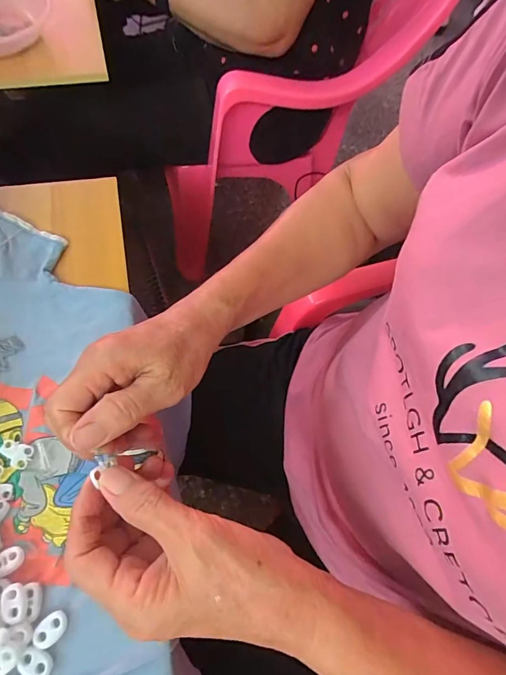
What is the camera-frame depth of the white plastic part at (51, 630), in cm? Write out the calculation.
Opposite edges: (64, 612), (34, 646)
Real span across the line of sight ≈ 2.9 cm
Apparent span = √((64 - 34)² + (646 - 612)²) = 45 px
Focal length ≈ 390 px
Distance = focal length × real span / apparent span = 390 × 2.9 / 45 = 25.1 cm
